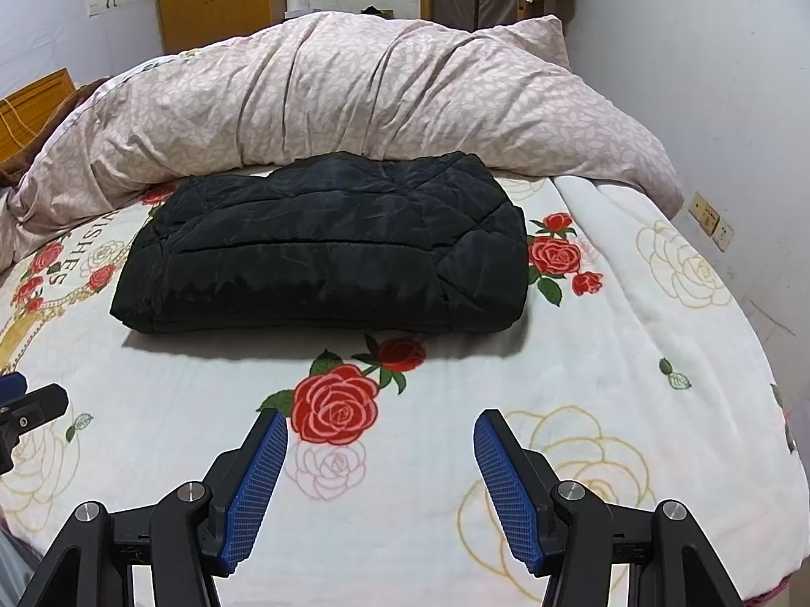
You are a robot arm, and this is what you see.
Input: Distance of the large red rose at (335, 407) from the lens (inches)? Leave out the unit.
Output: 14.1
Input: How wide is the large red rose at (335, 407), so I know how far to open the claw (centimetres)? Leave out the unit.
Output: 8.3
